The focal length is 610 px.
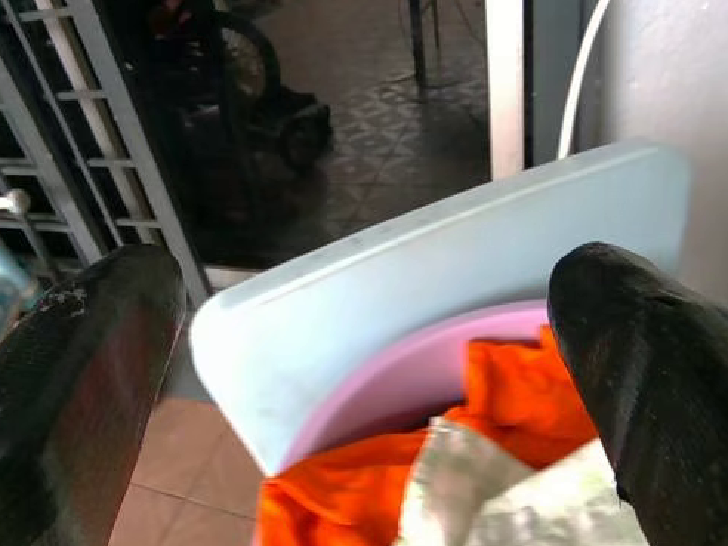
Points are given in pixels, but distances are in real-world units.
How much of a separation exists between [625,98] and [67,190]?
0.95 m

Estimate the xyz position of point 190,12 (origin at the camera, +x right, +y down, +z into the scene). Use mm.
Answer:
(-296, -443, 982)

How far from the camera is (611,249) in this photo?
0.10 metres

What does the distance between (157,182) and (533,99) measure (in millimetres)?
654

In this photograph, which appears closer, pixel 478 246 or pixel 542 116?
pixel 478 246

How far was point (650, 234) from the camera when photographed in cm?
45.9

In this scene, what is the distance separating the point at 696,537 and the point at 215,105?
3.662 feet

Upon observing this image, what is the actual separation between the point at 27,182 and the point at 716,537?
1311mm

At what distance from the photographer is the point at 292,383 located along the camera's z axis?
395 millimetres

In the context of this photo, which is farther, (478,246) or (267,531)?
(478,246)

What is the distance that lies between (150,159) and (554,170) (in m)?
0.80

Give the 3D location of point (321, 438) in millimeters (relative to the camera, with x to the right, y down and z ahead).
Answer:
(-25, 95, 350)

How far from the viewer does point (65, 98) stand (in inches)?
40.06

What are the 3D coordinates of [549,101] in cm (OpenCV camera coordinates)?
(23.6, -21.9, 76.5)

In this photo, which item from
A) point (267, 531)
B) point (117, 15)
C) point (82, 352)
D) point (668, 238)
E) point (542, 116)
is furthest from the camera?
point (117, 15)

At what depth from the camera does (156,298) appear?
86mm

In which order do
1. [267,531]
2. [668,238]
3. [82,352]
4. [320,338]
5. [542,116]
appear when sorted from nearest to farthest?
[82,352] → [267,531] → [320,338] → [668,238] → [542,116]

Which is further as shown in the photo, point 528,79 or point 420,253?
point 528,79

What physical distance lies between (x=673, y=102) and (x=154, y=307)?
2.773 ft

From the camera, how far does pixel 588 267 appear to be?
3.79 inches

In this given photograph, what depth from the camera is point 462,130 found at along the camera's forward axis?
996mm

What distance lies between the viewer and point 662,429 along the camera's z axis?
0.07 metres

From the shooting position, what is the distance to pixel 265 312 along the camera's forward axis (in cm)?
37.3
